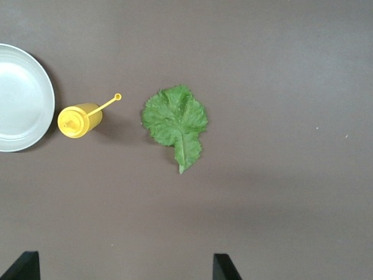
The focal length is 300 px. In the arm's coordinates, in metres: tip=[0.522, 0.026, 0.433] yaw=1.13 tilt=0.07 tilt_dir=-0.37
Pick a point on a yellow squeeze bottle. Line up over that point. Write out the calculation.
Yellow squeeze bottle: at (80, 119)
Spot straight below the gripper: (140, 141)
Offset right in the image ≈ -0.085 m
Offset up in the image ≈ 0.057 m
Image right, in the arm's axes = (cos(yaw), sin(yaw)) = (cos(1.13), sin(1.13)) = (0.427, 0.904)
Image up, in the arm's axes = (-sin(yaw), cos(yaw)) = (-0.904, 0.427)
Move = offset right · image right + offset up · image up = -0.085 · (0.427, 0.904) + 0.057 · (-0.904, 0.427) = (-0.088, -0.053) m
Target = tip + move = (0.522, 0.026) + (-0.088, -0.053) = (0.434, -0.027) m
Length of the move = √((-0.088)² + (-0.053)²) = 0.103 m
Lined up before the move (within 0.02 m)? 0.103 ≥ 0.02, so no
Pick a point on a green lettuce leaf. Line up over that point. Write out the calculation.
Green lettuce leaf: at (177, 121)
Spot straight below the gripper: (140, 141)
Offset right in the image ≈ 0.071 m
Offset up in the image ≈ 0.041 m
Image right, in the arm's axes = (cos(yaw), sin(yaw)) = (cos(1.13), sin(1.13)) = (0.427, 0.904)
Image up, in the arm's axes = (-sin(yaw), cos(yaw)) = (-0.904, 0.427)
Move = offset right · image right + offset up · image up = 0.071 · (0.427, 0.904) + 0.041 · (-0.904, 0.427) = (-0.007, 0.082) m
Target = tip + move = (0.522, 0.026) + (-0.007, 0.082) = (0.515, 0.108) m
Length of the move = √((-0.007)² + 0.082²) = 0.082 m
Lined up before the move (within 0.02 m)? 0.082 ≥ 0.02, so no
